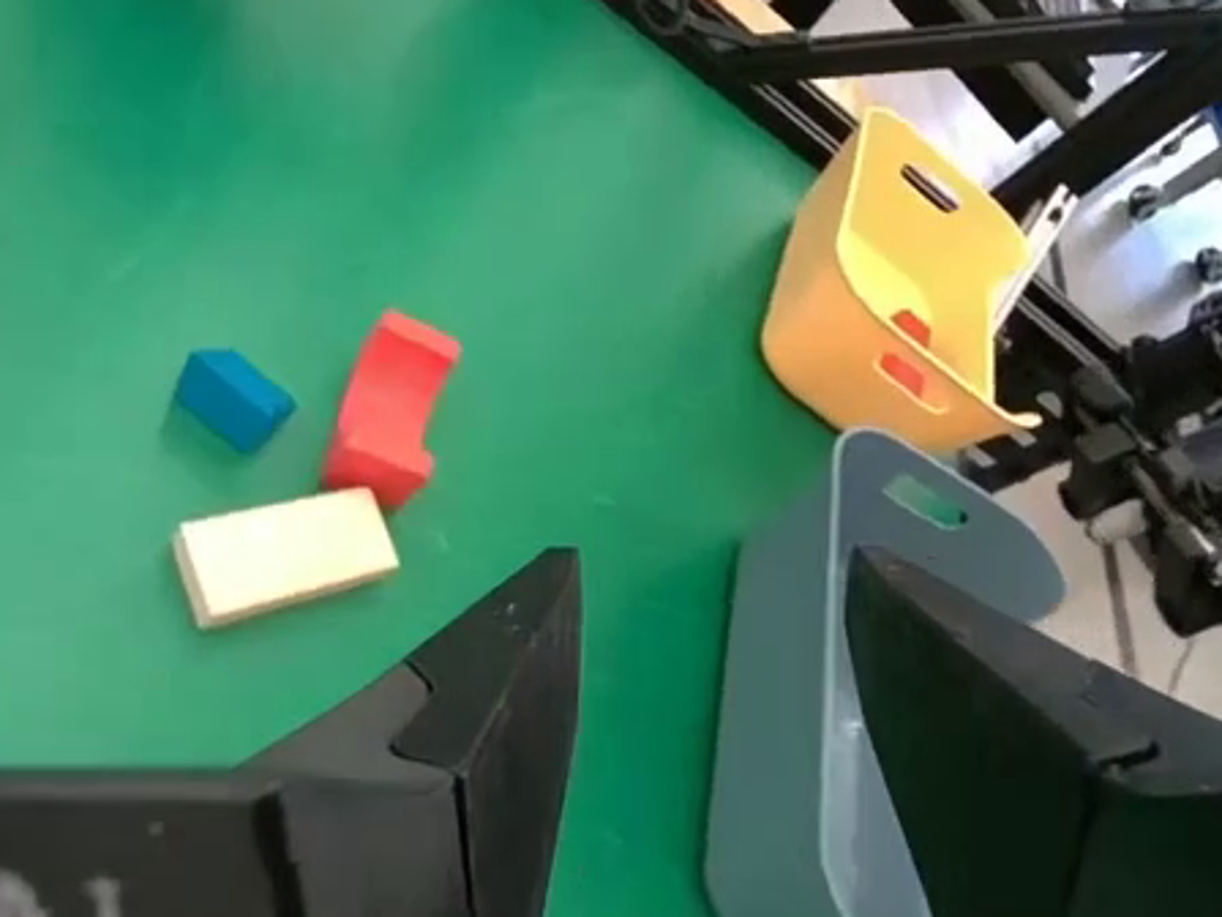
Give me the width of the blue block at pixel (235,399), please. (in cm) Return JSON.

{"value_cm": 3.3}

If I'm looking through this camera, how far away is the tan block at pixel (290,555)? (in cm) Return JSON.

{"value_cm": 26.8}

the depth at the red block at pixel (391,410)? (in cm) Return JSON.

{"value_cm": 30.9}

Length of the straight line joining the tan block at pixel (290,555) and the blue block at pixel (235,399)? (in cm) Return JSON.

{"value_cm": 5.1}

